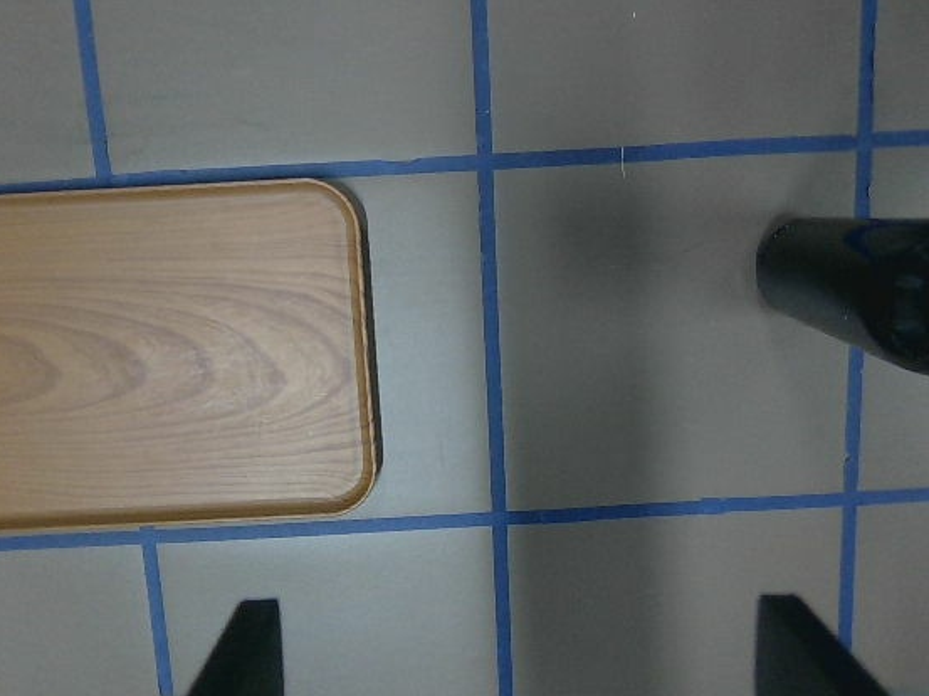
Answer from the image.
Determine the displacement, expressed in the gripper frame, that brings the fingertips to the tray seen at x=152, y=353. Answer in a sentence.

Your fingertips get to the tray if you move the hand 8.3 inches left, 0.3 inches up and 14.0 inches forward.

